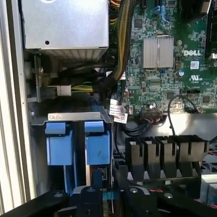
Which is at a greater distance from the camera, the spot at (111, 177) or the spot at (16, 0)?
the spot at (111, 177)
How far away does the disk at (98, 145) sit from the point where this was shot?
around 174 mm
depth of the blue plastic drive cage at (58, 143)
around 169 mm
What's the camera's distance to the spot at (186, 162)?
around 255 mm
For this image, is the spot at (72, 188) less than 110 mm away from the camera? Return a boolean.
false
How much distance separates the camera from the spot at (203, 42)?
around 310 mm
